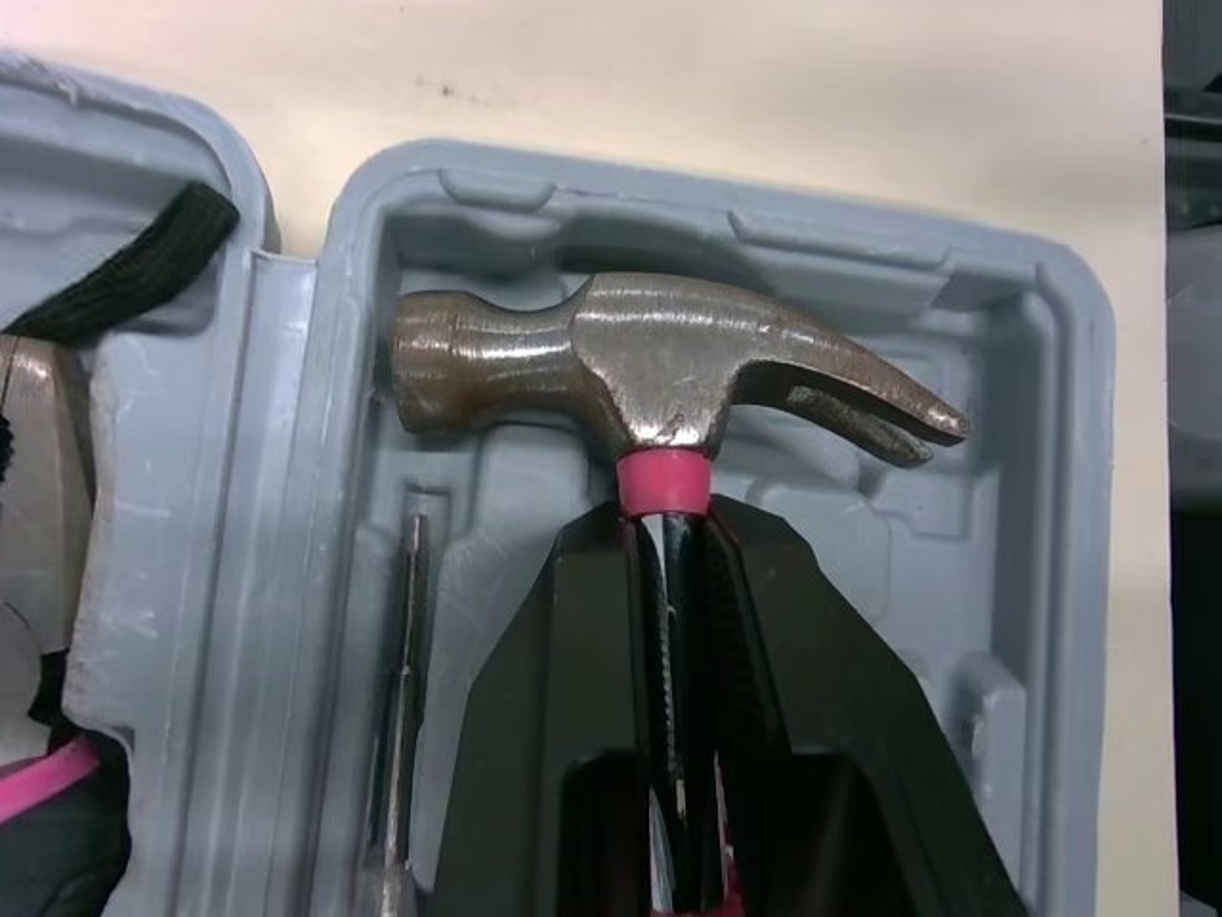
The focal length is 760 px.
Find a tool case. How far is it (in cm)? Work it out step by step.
Position in the image: (260, 469)
Edge pixels: (97, 484), (1107, 495)
Apparent span = sqrt((1107 - 97)^2 + (495 - 484)^2) = 1010 px
Physical span: about 15.2 cm
Depth = focal length * physical span / apparent span = 760 * 15.2 / 1010 = 11.4 cm
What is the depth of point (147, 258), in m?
0.110
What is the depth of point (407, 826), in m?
0.110
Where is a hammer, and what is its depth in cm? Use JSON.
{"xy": [646, 358], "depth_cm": 9.8}
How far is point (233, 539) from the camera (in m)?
0.111
